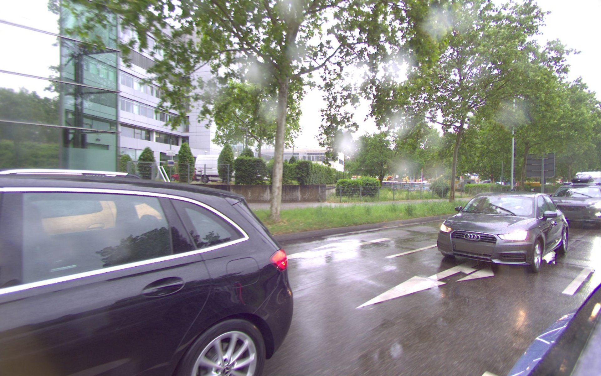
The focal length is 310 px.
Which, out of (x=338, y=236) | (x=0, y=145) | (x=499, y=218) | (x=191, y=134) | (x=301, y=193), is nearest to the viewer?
(x=499, y=218)

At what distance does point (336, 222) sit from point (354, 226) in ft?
2.11

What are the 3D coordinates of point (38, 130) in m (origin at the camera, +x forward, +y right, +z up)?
(13.63, -11.33, 2.29)

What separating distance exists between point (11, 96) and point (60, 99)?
1.66 meters

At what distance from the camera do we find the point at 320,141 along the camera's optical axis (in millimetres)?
14448

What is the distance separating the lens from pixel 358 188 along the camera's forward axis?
27673 mm

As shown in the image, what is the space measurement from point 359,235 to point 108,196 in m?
8.17

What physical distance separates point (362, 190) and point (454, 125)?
9173 millimetres

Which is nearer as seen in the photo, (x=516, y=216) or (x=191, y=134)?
(x=516, y=216)

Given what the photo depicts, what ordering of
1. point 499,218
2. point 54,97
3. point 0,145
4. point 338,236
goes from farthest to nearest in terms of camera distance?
point 54,97 → point 0,145 → point 338,236 → point 499,218

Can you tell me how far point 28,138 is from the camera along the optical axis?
13.5 metres

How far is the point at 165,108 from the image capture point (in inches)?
460

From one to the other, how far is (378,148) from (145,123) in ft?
121

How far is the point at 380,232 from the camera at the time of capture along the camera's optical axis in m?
9.93

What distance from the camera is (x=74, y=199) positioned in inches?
64.3

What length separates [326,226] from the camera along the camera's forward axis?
10.1 metres

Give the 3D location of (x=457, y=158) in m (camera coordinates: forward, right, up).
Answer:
(20.82, 10.80, 1.66)

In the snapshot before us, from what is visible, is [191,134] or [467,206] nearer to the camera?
[467,206]

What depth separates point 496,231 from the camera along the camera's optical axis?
5.54m

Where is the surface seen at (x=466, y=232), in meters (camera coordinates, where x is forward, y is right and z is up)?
(5.84, 3.19, -0.87)

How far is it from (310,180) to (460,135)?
1118 cm

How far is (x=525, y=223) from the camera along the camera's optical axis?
550 cm

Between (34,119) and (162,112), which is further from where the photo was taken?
(34,119)
